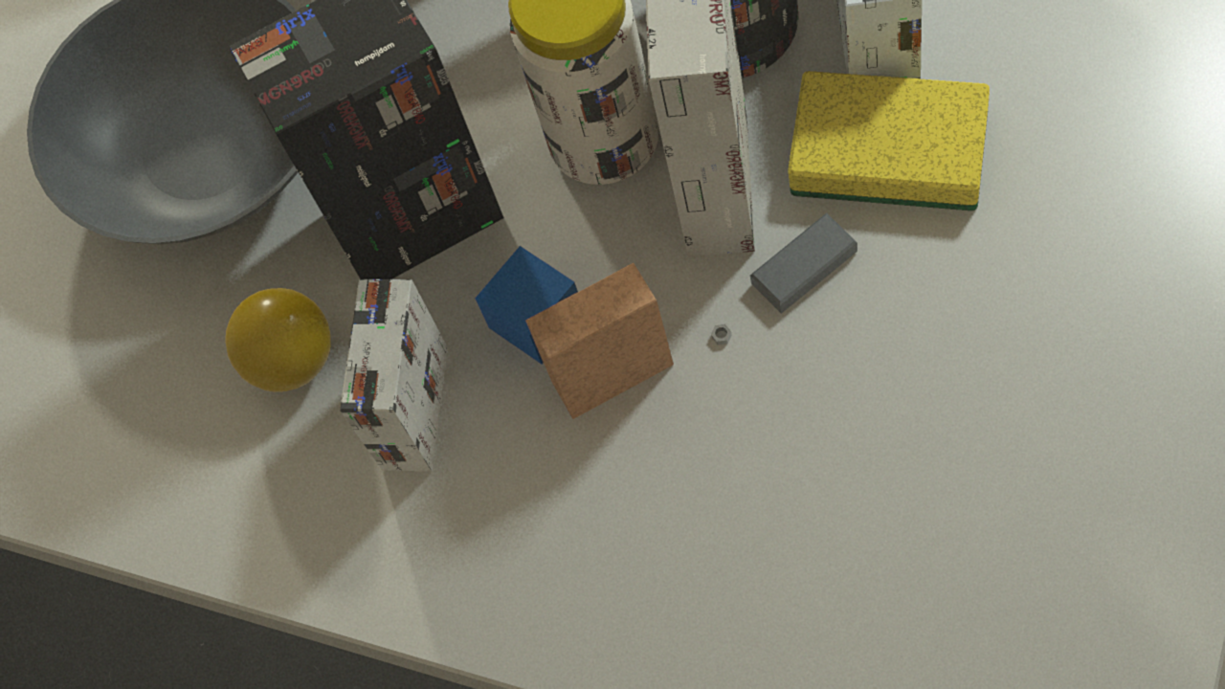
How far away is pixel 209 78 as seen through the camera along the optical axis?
114.4cm

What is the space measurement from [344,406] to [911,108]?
352 millimetres

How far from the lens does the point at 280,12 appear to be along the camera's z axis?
1.111 meters

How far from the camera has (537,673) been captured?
0.970 m

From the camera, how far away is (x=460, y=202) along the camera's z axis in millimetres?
1046

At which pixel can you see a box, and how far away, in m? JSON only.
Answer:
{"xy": [602, 341], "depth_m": 0.965}

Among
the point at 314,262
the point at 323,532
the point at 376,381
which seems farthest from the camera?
the point at 314,262

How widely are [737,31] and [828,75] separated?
0.189ft

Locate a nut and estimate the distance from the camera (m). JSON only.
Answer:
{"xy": [719, 329], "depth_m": 1.033}

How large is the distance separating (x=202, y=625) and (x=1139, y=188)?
42.54 inches

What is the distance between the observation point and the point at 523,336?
101.6 centimetres

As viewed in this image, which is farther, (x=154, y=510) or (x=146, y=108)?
(x=146, y=108)

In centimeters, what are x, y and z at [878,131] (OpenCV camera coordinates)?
(14.6, -11.7, 104.2)

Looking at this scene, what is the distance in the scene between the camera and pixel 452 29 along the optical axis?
1141 millimetres

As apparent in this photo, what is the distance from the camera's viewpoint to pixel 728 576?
3.207ft

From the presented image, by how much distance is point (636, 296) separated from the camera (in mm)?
959

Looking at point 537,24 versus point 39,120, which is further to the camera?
point 39,120

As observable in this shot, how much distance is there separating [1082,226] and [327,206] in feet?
1.330

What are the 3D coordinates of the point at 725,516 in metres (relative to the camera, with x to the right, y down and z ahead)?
(0.059, 0.090, 0.991)
